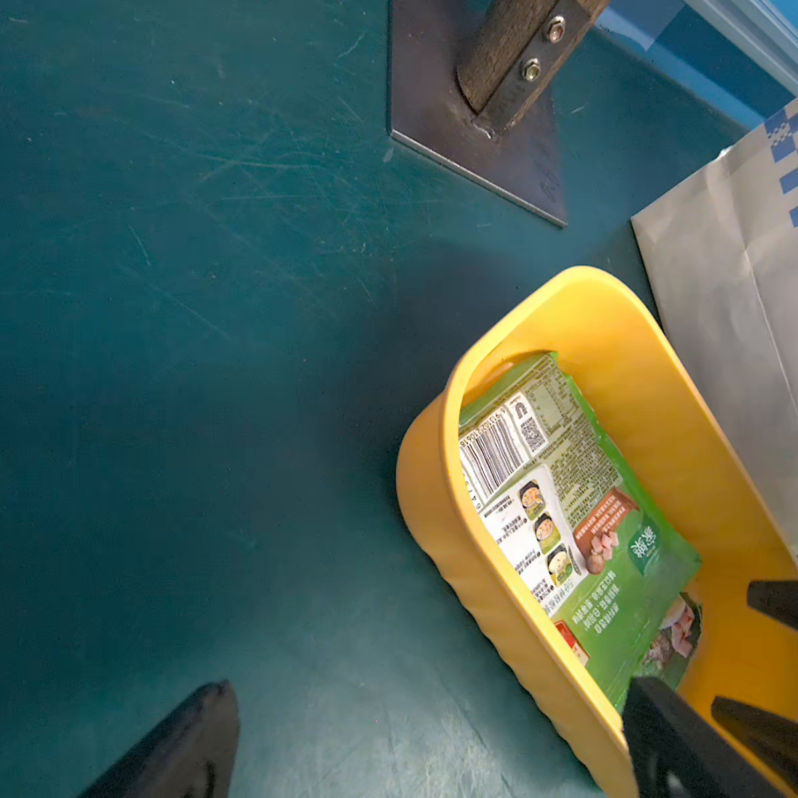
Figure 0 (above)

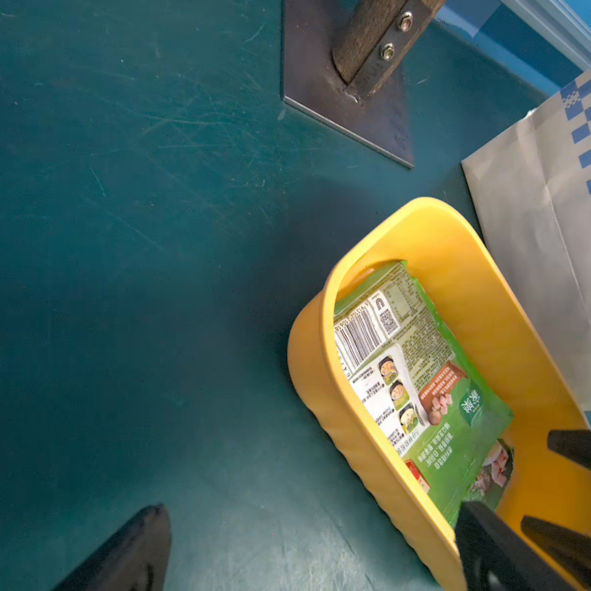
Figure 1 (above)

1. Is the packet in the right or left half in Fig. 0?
right
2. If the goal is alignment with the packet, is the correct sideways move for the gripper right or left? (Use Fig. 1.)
right
